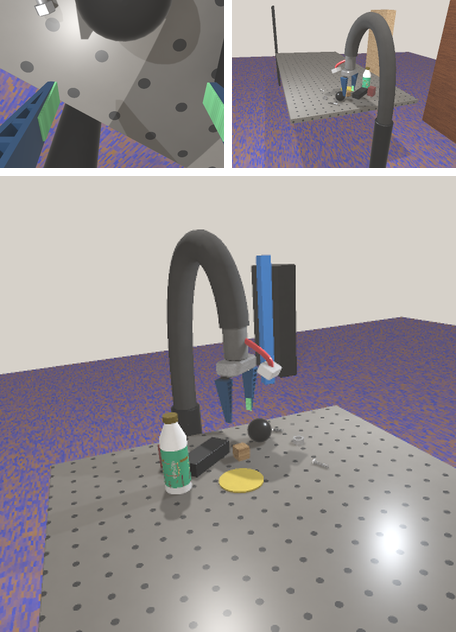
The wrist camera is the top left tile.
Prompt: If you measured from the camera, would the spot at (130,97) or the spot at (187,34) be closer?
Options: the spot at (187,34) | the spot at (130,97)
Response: the spot at (187,34)

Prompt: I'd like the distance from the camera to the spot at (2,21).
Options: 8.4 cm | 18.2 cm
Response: 18.2 cm

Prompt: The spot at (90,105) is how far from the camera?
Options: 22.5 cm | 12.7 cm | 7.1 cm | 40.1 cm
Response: 22.5 cm

